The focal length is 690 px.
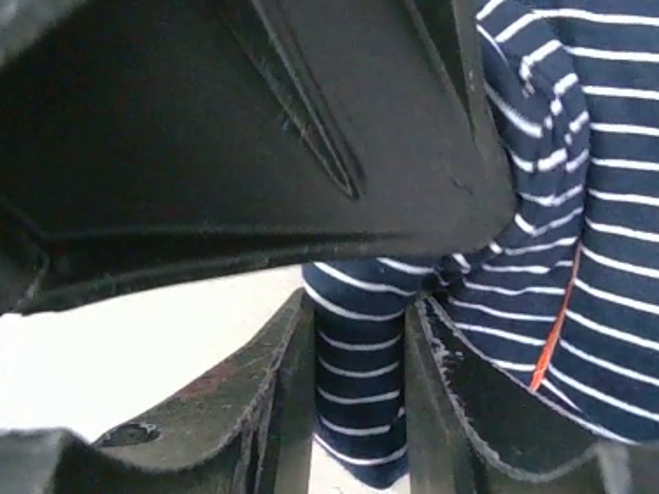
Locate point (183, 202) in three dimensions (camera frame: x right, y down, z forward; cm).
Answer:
(-1.7, -0.5, 8.4)

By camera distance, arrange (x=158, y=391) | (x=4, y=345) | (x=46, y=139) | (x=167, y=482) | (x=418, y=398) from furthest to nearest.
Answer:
(x=4, y=345)
(x=158, y=391)
(x=418, y=398)
(x=46, y=139)
(x=167, y=482)

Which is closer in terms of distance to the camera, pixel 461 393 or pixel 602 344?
pixel 461 393

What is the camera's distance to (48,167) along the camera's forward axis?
73mm

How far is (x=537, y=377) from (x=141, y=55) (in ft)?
0.354

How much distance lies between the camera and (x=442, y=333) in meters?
0.115

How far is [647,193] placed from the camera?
127 mm

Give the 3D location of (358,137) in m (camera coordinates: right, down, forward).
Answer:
(0.004, -0.015, 0.092)

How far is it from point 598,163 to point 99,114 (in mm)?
94

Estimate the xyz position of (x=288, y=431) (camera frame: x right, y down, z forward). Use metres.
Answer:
(-0.006, 0.028, 0.105)

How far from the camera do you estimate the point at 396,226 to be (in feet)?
0.341

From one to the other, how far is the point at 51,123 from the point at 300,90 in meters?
0.028

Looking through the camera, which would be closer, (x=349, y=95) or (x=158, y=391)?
(x=349, y=95)

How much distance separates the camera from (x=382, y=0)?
0.083 metres

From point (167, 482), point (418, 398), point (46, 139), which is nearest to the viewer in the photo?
point (167, 482)

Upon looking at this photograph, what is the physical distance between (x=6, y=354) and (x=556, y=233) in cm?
20.6

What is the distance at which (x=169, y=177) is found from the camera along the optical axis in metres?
0.081

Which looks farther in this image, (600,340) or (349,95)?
(600,340)

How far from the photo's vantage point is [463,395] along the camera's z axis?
0.293ft

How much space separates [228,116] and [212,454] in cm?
3.8

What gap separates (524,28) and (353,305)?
58mm

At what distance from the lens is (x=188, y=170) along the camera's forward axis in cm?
8.2

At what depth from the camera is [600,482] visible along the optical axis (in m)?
0.039
